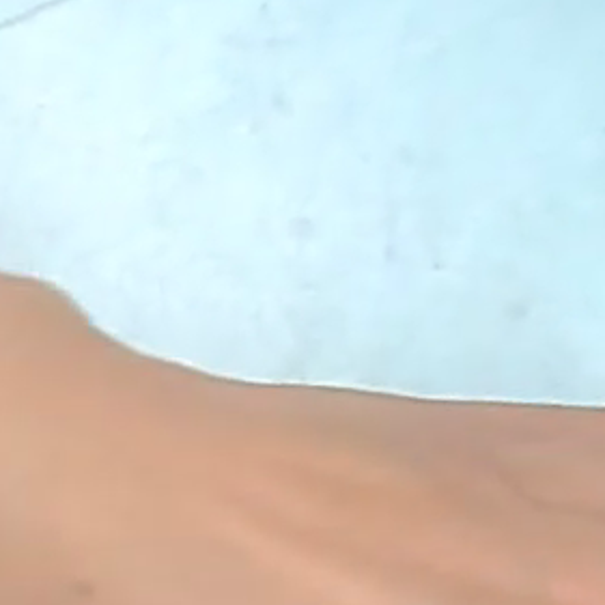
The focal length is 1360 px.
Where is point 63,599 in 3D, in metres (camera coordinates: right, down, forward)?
(-0.025, 0.031, 0.142)

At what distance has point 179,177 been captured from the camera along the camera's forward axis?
24.6 cm

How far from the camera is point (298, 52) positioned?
0.260 m

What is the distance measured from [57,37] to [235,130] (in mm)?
38

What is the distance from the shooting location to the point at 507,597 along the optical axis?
0.149 metres

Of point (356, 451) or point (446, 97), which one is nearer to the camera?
point (356, 451)

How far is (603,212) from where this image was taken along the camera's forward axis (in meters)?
0.254

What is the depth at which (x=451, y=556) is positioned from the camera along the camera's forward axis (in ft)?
0.497

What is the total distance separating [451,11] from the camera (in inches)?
10.56

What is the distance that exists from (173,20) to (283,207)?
0.146 feet

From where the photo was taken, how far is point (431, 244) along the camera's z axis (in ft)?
0.810

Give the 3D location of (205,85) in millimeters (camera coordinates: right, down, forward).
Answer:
(-18, -41, 253)

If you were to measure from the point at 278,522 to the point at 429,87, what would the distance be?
12.9 centimetres

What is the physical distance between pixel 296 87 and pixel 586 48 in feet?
0.191

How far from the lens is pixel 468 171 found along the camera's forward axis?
253mm

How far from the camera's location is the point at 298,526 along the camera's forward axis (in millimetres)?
151

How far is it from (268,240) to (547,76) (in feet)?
0.215

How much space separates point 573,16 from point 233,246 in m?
0.085

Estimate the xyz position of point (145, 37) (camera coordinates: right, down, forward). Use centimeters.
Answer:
(-3.0, -5.0, 25.5)

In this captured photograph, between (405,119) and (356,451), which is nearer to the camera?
(356,451)
